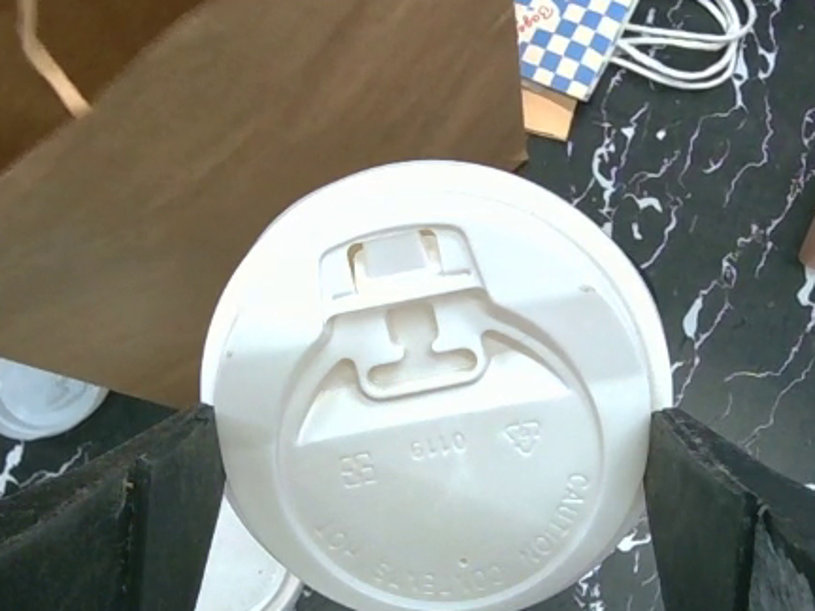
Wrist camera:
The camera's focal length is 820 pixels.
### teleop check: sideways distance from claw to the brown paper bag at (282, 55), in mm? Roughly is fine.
Left: 50 mm.

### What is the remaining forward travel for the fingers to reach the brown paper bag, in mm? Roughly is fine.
Approximately 143 mm.

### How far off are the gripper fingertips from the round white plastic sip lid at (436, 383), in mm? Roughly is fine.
Approximately 13 mm.

